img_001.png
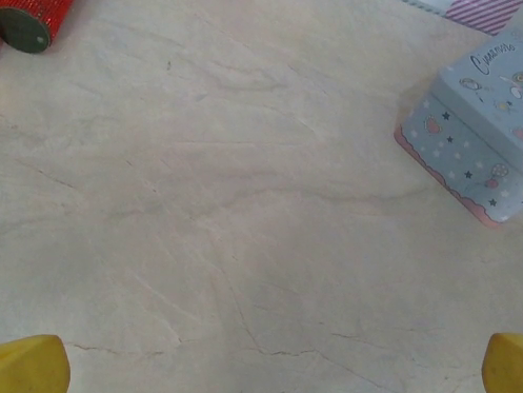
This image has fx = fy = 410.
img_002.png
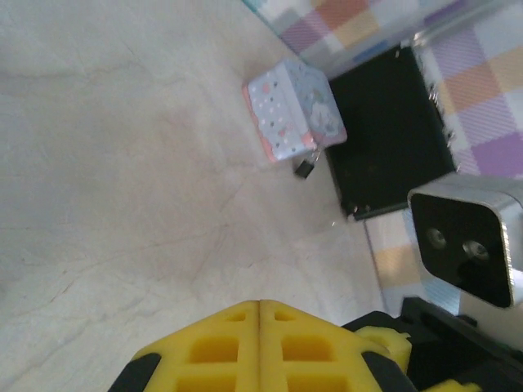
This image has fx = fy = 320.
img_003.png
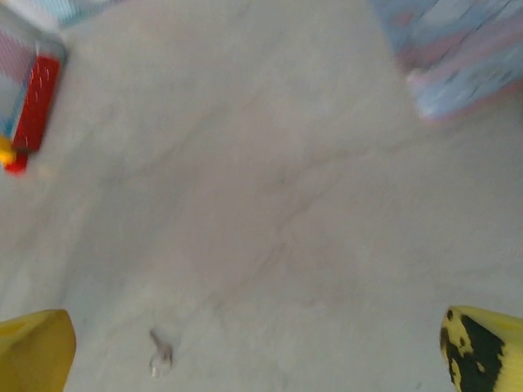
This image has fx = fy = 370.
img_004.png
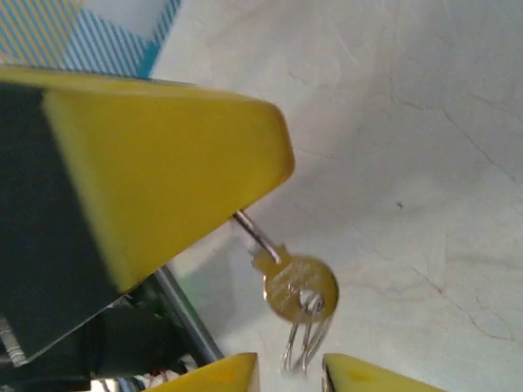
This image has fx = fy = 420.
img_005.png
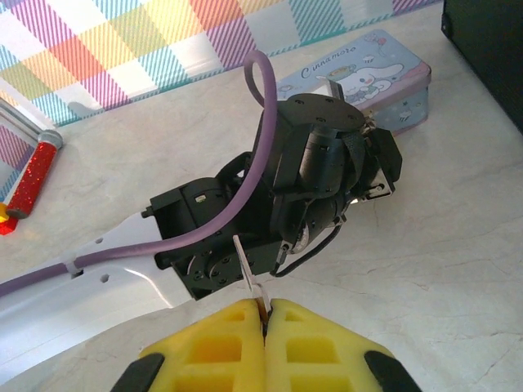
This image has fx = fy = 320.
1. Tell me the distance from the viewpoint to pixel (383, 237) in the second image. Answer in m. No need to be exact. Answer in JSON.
{"value_m": 0.77}
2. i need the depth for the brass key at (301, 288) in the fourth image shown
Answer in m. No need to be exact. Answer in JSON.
{"value_m": 0.09}
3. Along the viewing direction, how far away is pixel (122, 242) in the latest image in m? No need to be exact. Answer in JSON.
{"value_m": 0.22}
